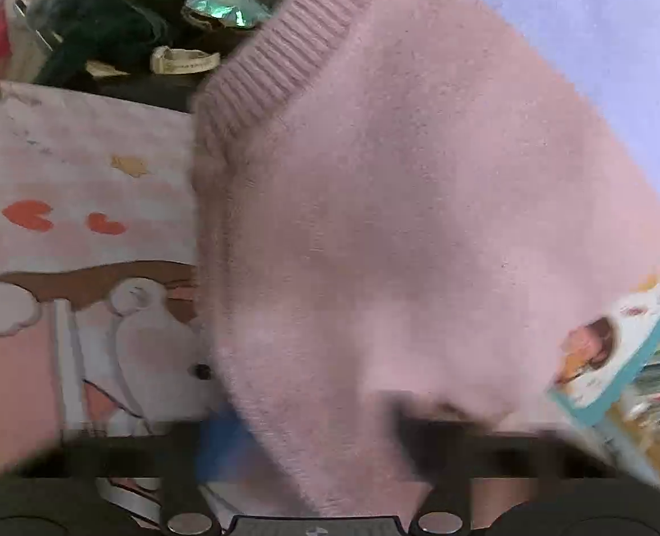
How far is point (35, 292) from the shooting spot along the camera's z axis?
15.9 cm

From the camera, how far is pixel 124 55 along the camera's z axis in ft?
1.608

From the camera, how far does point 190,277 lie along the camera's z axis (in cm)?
23.6

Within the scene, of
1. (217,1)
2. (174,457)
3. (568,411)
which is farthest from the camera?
(217,1)

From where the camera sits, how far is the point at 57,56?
0.415m

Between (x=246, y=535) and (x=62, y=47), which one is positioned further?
(x=62, y=47)

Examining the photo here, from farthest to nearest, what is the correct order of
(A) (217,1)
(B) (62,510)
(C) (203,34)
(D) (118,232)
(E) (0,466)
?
(C) (203,34), (A) (217,1), (D) (118,232), (E) (0,466), (B) (62,510)

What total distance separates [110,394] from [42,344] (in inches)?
1.43

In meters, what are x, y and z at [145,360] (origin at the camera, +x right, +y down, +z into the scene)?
(-0.079, 0.039, 0.168)

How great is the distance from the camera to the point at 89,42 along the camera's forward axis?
0.432m

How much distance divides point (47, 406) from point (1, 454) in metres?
0.028

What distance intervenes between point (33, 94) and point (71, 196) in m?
0.200

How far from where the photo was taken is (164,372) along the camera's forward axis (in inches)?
6.66

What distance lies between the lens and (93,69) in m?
0.449

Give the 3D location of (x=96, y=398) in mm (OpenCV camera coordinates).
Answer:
(-88, 48, 139)

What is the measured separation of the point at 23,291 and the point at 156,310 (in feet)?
0.222

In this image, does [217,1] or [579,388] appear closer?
[579,388]

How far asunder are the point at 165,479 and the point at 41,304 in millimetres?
135

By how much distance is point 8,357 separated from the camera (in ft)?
0.412

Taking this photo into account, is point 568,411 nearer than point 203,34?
Yes

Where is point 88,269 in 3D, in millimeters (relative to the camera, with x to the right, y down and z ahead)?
(-122, -1, 191)

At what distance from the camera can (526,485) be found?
0.062 m

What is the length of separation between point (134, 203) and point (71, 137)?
4.15 inches
